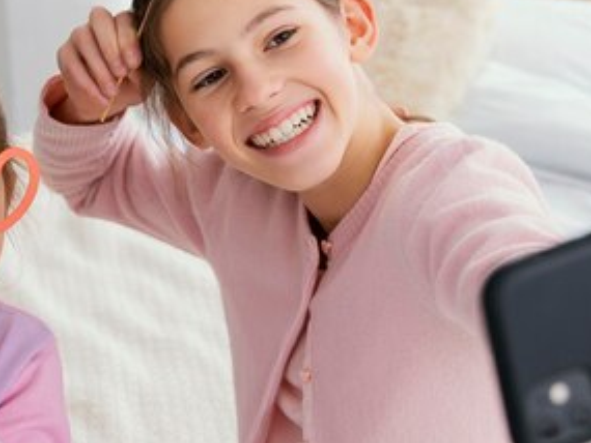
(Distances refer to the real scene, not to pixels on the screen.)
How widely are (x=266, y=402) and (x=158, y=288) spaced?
895 mm

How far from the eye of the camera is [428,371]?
3.73ft

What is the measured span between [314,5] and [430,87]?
1275 mm

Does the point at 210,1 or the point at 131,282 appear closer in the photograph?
the point at 210,1

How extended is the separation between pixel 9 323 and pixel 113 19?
0.25 meters

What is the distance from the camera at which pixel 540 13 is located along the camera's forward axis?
2734 mm

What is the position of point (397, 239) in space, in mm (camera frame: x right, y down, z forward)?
(70, 12, 1131)

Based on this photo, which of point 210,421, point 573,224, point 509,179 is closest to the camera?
point 509,179

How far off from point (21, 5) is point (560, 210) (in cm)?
145

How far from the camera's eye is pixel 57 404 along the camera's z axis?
4.06 ft

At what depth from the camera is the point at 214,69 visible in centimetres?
118

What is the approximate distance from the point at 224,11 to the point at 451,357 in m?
0.30

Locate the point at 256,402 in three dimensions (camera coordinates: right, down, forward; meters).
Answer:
(-0.03, 0.15, 1.30)

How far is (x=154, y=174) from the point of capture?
1.42 m

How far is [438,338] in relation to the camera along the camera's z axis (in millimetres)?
1132

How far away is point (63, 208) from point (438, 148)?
126 cm

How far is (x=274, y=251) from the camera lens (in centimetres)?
127

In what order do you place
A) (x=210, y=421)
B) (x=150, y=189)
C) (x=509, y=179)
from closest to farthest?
(x=509, y=179) → (x=150, y=189) → (x=210, y=421)

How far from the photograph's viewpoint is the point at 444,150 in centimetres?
114

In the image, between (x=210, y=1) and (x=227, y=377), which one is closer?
(x=210, y=1)

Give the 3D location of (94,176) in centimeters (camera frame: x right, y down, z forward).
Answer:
(-18, -4, 143)

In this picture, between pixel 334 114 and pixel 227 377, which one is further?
pixel 227 377

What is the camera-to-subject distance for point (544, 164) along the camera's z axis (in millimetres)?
2371
